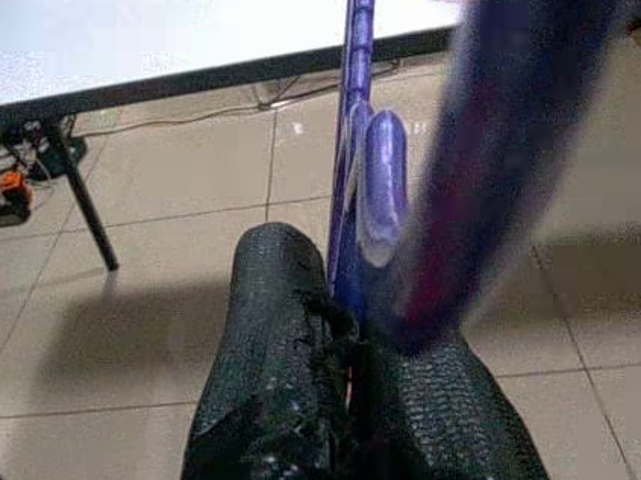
So how far away from us is the spot at pixel (456,208) in this picture? Round it. Tell me briefly.

About 7 cm from the camera.

I need the actual distance from the spot at pixel (456,208) to the spot at pixel (499,18), not the on-screen one. Round it. Tell me briefly.

Looks like 2 cm.

Which is at less depth: the spot at pixel (281,336) or the spot at pixel (582,392)? Tell me briefly.

The spot at pixel (281,336) sits closer.

How far does the camera sit from the spot at pixel (552,118)? Round it. Tell me briefly.

Approximately 7 cm.

Work out how far the spot at pixel (446,350) is from the camera's viewpoint. Round it. Tell me briefly.

That's 7 cm.

Kindly provide the distance between the spot at pixel (552,118) and the spot at pixel (281,336). Round it. Tell me briefly.

I get 4 cm.

Distance from the spot at pixel (561,20) to the spot at pixel (446,350)? Round it. Tell me briefly.

Close to 4 cm.

What's the distance to the spot at pixel (561,20) from the camera position? Round it. Tell me briefly.

Depth: 6 cm.

